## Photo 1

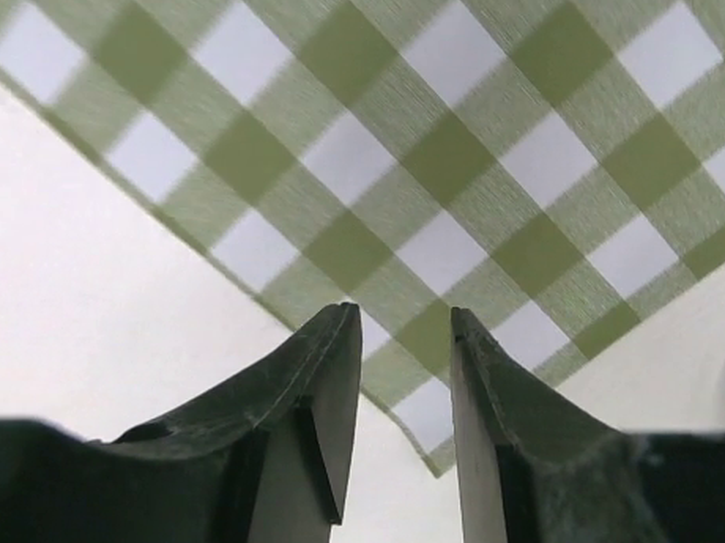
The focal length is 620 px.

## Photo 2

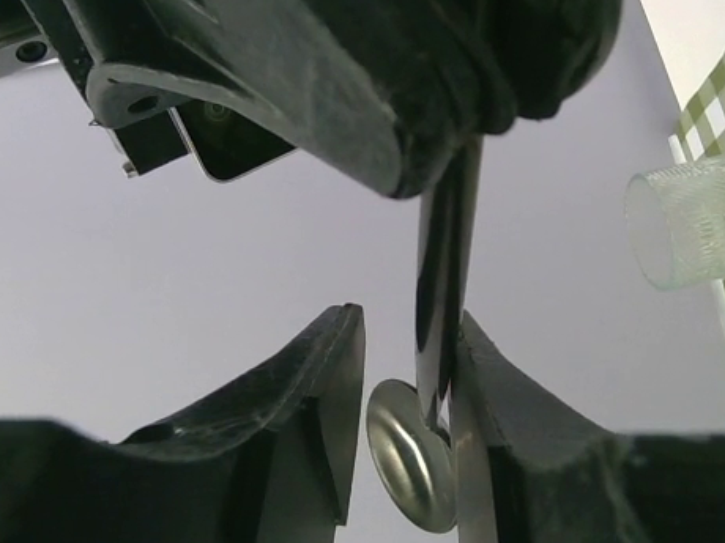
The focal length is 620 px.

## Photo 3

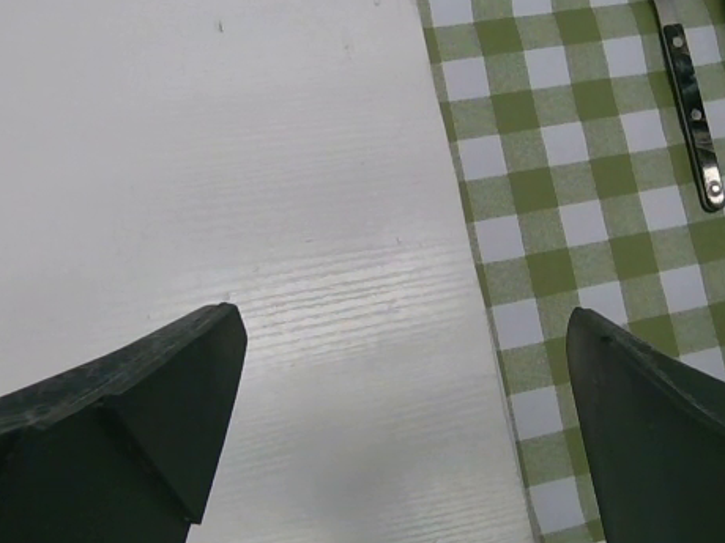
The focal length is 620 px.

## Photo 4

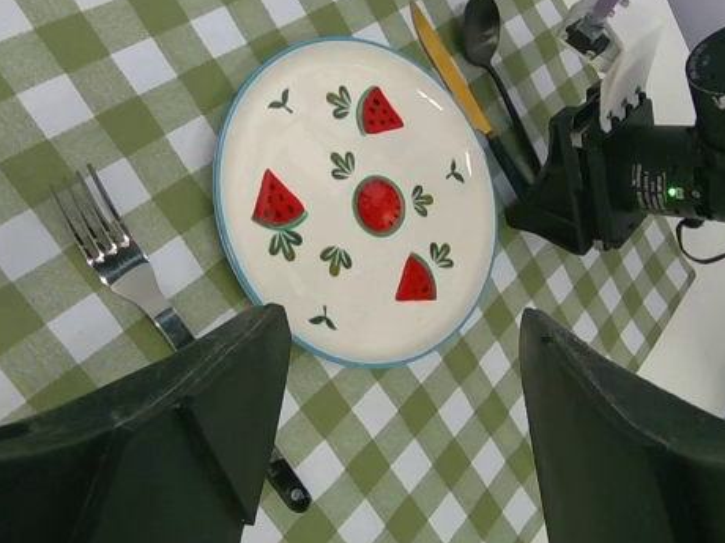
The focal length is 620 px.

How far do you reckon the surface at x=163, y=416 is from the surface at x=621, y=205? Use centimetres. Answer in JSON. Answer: {"estimate_cm": 36.0}
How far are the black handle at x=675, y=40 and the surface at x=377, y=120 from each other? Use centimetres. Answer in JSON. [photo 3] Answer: {"estimate_cm": 18.6}
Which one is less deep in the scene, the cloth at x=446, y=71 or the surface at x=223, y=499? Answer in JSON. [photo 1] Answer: {"estimate": "surface at x=223, y=499"}
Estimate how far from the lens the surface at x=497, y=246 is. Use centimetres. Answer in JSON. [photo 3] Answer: {"estimate_cm": 33.6}
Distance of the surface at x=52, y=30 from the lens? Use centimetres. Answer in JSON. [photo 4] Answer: {"estimate_cm": 31.1}
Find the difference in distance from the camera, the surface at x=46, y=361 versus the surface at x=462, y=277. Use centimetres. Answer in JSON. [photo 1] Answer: {"estimate_cm": 3.9}
